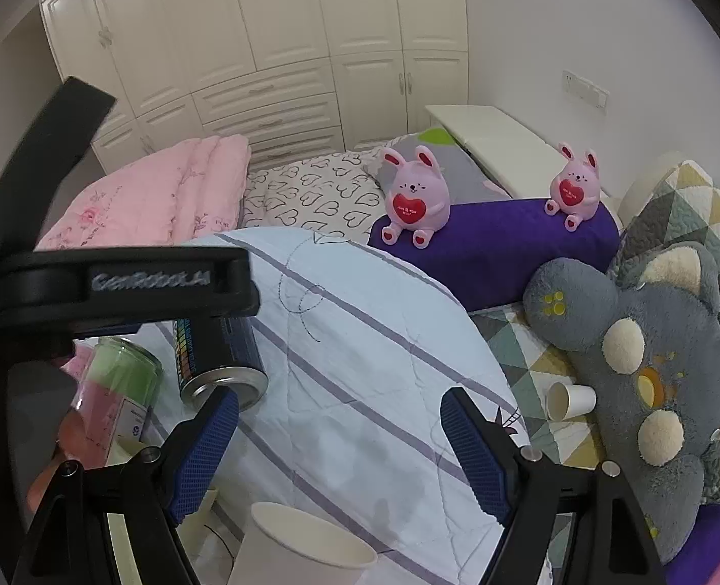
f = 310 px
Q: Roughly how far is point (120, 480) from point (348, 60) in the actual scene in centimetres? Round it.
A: 183 centimetres
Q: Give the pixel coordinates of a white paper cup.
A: (293, 561)
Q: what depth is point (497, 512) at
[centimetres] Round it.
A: 6 centimetres
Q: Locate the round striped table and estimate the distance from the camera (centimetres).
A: (369, 348), 24 centimetres
